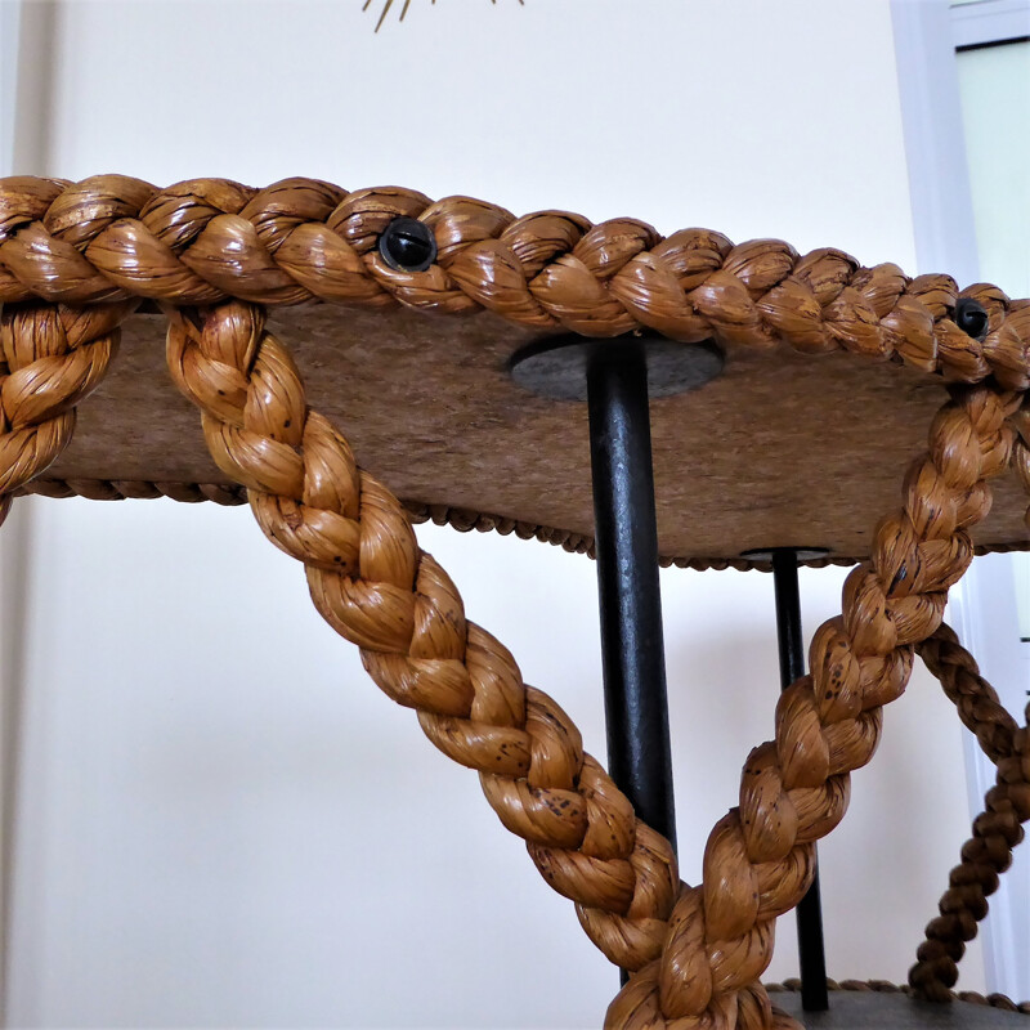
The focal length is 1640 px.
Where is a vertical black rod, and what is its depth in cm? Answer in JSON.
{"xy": [630, 580], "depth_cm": 64.8}
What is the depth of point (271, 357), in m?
0.55
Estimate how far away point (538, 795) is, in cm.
54.4
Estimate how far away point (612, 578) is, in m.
0.65
